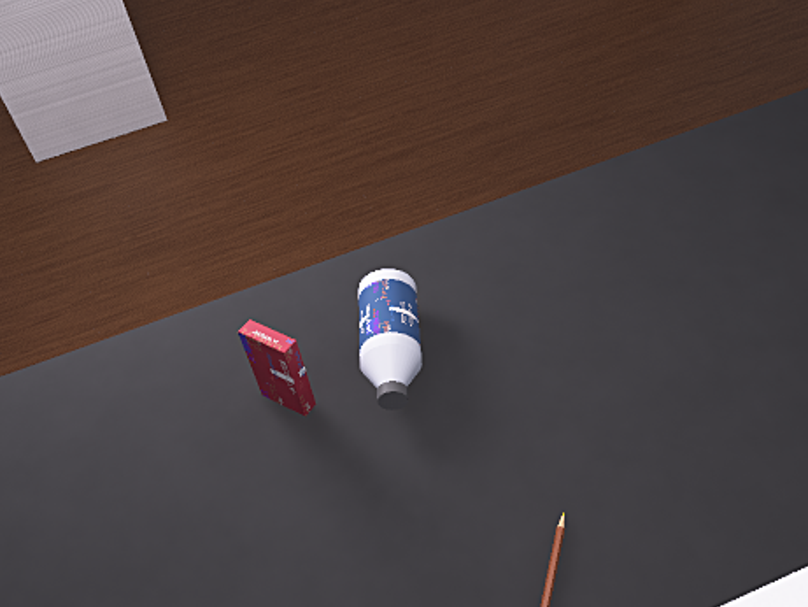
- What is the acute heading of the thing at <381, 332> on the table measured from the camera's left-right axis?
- approx. 87°
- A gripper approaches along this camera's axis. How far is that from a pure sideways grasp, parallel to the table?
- approx. 46°
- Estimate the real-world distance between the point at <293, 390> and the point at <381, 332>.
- approx. 4.1 inches
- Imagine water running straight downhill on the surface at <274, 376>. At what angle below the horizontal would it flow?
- approx. 90°
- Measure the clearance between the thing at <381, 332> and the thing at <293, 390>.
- approx. 2.1 inches
